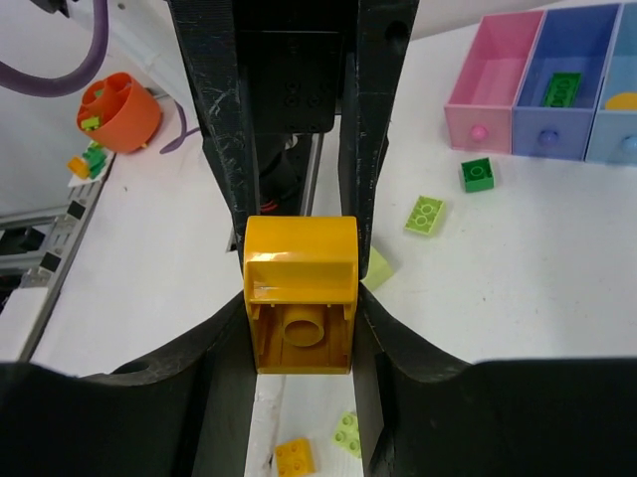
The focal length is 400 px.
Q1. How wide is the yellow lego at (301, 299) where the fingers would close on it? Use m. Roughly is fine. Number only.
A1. 0.03

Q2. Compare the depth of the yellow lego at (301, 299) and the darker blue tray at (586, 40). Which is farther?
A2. darker blue tray

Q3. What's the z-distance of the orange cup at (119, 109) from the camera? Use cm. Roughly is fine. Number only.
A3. 74

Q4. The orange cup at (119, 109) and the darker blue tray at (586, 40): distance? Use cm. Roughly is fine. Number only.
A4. 76

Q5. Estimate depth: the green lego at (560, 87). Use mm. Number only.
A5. 475

